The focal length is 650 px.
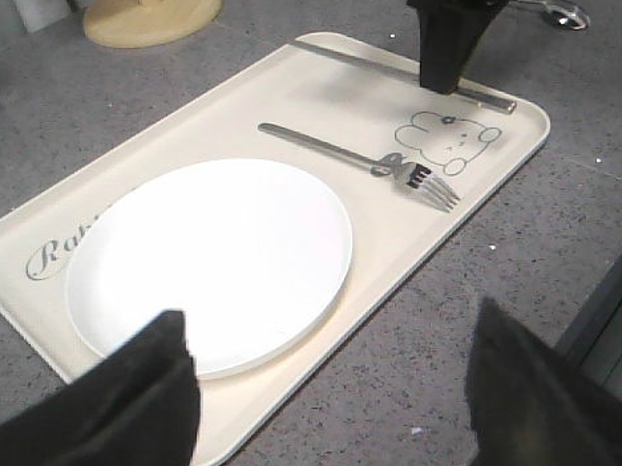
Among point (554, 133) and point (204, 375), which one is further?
point (554, 133)

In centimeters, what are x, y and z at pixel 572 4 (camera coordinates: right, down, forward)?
(25.2, -22.0, 61.4)

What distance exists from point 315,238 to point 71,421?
36.3 centimetres

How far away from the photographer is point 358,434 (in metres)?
0.345

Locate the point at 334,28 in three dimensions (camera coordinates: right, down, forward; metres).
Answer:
(0.024, -0.208, 0.655)

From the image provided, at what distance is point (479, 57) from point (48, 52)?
1.463 feet

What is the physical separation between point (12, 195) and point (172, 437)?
48.5cm

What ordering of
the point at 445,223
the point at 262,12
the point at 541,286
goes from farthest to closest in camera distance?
1. the point at 262,12
2. the point at 445,223
3. the point at 541,286

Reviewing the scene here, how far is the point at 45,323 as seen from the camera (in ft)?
1.405

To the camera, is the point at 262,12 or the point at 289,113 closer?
the point at 289,113

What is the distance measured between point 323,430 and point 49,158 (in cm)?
35.1

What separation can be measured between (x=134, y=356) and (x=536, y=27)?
60.0cm

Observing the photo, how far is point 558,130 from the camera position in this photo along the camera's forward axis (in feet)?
1.619

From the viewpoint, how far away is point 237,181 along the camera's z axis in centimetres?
48.2

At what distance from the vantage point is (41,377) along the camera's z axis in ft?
1.315

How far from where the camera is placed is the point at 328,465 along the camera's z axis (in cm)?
33.6

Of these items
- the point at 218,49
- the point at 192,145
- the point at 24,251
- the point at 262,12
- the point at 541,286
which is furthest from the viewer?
the point at 262,12

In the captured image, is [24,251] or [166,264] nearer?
[166,264]

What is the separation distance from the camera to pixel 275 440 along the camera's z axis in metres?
0.350

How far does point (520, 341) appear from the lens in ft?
0.318

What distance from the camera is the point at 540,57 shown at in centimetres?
56.6

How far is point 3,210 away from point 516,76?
432mm

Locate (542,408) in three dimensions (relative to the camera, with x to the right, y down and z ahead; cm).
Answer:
(3.1, 2.4, 8.8)
